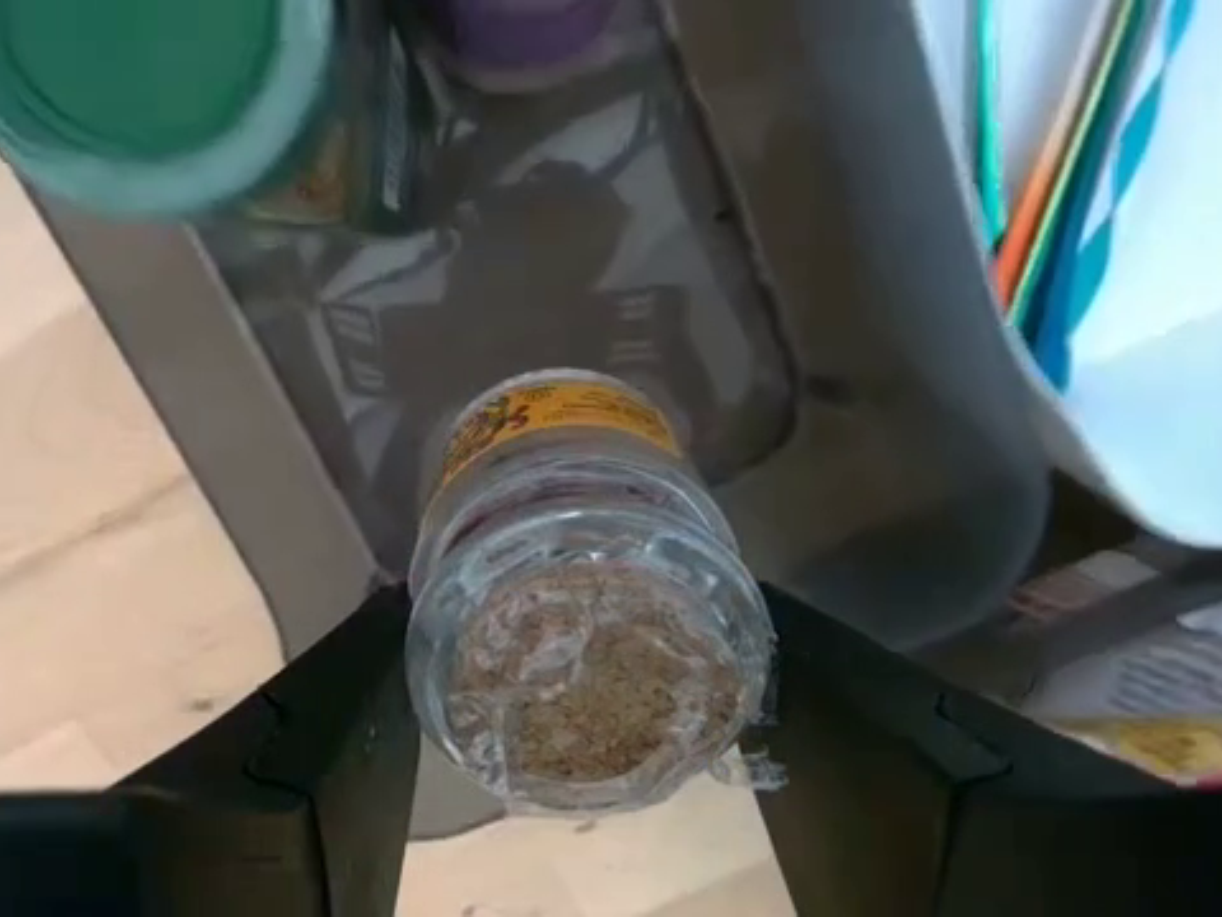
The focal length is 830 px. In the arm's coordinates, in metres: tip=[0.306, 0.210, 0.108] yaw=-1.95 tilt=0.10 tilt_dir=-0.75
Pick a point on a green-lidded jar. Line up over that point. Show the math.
Green-lidded jar: at (128, 92)
Going straight down, the gripper lands at: (566, 610)
Gap right in the image ~ -0.050 m
Gap up in the image ~ 0.063 m
Image right, in the arm's axes = (cos(yaw), sin(yaw)) = (cos(-1.95), sin(-1.95)) = (-0.370, -0.929)
Image up, in the arm's axes = (-sin(yaw), cos(yaw)) = (0.929, -0.370)
Move = gap right * image right + gap up * image up = -0.050 * (-0.370, -0.929) + 0.063 * (0.929, -0.370) = (0.077, 0.023) m
Goal = tip + move = (0.306, 0.210) + (0.077, 0.023) = (0.383, 0.233) m
Distance to move = sqrt(0.077**2 + 0.023**2) = 0.080 m
Lined up before the move (within 0.02 m)? 0.080 >= 0.02, so no
